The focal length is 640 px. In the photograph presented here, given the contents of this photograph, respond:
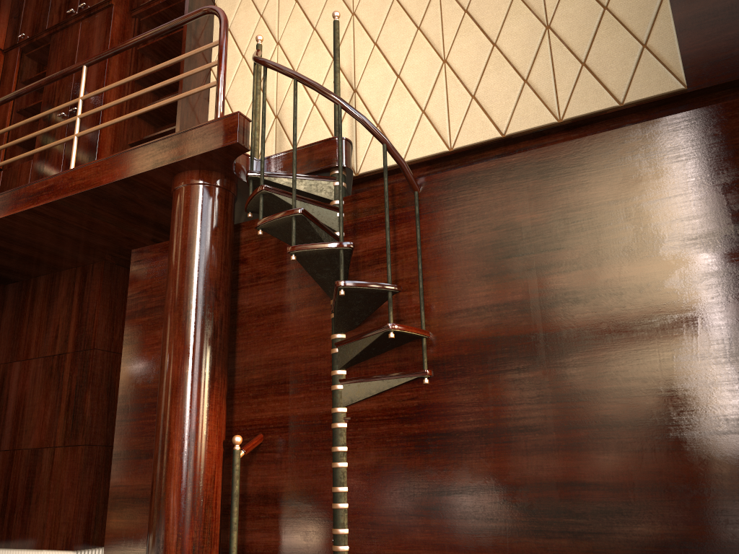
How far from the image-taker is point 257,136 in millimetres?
3475

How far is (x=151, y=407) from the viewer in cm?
339

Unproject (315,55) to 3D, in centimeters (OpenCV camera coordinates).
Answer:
(-36, -148, 427)

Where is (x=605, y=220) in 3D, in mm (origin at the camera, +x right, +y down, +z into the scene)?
(928, -223, 2520)

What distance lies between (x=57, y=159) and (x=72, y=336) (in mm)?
1302

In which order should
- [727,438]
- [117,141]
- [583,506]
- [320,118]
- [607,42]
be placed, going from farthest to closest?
[117,141], [320,118], [607,42], [583,506], [727,438]

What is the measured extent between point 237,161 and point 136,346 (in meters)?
1.19

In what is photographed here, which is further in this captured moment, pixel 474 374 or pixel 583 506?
pixel 474 374

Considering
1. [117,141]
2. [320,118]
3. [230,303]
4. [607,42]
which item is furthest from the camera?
[117,141]

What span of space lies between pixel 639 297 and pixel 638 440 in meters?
0.52

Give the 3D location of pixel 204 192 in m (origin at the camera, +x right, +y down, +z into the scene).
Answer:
(-0.80, -0.41, 3.12)

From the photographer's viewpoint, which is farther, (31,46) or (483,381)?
(31,46)

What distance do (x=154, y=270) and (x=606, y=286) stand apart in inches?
96.4

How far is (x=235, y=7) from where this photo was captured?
4783 mm

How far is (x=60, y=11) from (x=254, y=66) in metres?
2.69

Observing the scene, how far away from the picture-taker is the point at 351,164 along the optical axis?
3.20 meters

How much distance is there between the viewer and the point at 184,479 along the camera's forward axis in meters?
2.71

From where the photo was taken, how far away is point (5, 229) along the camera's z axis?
12.4 ft

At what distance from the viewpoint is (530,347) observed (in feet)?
8.29

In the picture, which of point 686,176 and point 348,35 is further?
point 348,35

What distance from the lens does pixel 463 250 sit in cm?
277

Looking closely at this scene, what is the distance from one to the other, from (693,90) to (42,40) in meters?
4.76

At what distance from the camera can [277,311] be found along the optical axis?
3158 mm
